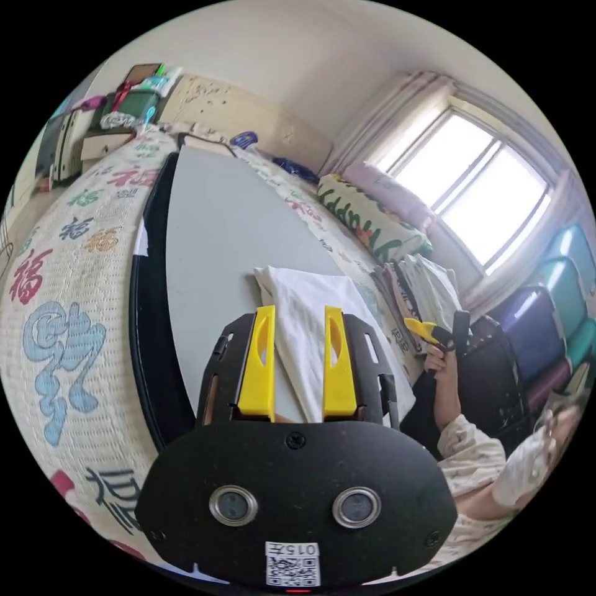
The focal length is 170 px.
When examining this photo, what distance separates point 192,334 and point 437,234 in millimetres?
1966

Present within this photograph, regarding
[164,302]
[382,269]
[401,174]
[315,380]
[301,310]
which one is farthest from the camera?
[401,174]

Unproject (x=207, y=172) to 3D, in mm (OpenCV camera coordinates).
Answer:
(-440, -613, 603)

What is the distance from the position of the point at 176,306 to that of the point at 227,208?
39.8 cm

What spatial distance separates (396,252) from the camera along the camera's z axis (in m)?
1.04

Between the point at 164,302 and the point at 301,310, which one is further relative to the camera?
the point at 301,310

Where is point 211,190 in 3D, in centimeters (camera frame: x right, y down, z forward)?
(-33.0, -41.4, 50.5)

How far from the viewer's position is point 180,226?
0.32m

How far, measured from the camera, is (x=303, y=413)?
0.776 ft

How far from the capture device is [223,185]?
58.1 centimetres

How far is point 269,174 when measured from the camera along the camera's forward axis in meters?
1.18

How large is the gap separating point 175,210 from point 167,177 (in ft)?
0.92

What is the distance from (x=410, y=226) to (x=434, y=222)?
0.29m

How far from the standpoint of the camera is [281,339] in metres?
0.29

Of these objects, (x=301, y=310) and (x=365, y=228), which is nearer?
(x=301, y=310)

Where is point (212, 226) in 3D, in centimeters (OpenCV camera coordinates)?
(-22.9, -19.9, 38.7)

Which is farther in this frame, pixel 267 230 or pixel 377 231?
pixel 377 231

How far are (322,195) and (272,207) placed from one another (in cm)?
102.7

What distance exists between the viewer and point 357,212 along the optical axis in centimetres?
121.6

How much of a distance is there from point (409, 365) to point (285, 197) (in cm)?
105.8

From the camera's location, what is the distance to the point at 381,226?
1100 millimetres

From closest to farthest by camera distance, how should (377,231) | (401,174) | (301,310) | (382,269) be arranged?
(301,310) < (382,269) < (377,231) < (401,174)

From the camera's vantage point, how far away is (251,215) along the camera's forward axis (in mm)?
531
